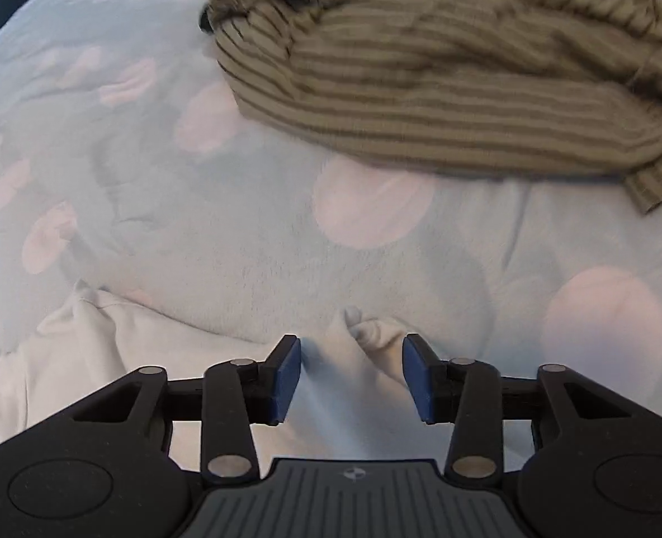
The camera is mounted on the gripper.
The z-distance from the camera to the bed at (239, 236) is 242 millimeters.
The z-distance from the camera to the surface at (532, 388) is 92 millimeters.
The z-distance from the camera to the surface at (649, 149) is 160 millimeters.
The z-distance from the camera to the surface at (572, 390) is 81 millimeters.
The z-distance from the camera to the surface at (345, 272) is 215 millimeters.
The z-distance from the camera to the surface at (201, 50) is 336 millimeters.
